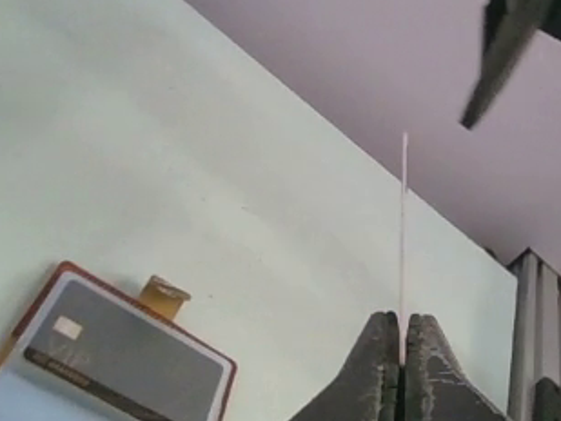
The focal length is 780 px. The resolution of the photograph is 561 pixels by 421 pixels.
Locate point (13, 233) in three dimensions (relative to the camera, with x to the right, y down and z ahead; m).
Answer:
(-0.128, 0.012, 0.410)

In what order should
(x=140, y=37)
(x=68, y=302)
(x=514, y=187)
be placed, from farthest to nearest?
(x=514, y=187) > (x=140, y=37) > (x=68, y=302)

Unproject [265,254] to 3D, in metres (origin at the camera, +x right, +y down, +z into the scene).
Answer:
(-0.007, 0.029, 0.519)

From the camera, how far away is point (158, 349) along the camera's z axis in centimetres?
38.7

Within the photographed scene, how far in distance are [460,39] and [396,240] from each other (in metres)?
0.220

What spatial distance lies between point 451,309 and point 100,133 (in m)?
0.295

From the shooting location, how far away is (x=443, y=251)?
681 millimetres

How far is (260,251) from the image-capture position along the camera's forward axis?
0.520 meters

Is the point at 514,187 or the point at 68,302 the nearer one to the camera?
the point at 68,302

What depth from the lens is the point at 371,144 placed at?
80.0 centimetres

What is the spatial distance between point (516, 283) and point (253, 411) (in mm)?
395

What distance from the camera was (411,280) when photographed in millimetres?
608

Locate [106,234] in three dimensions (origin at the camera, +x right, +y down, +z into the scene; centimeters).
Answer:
(-9.2, 1.4, 44.8)

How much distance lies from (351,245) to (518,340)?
0.603 feet

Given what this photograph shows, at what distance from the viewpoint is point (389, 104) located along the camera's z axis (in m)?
0.778

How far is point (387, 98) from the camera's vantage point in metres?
0.776

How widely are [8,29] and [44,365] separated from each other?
10.58 inches

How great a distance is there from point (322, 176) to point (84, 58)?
198mm

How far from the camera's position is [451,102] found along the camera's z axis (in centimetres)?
75.7

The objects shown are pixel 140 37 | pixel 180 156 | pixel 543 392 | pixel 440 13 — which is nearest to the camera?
pixel 180 156

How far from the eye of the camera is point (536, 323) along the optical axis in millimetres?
684

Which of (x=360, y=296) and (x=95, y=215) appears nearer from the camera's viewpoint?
(x=95, y=215)

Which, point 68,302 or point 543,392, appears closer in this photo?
point 68,302
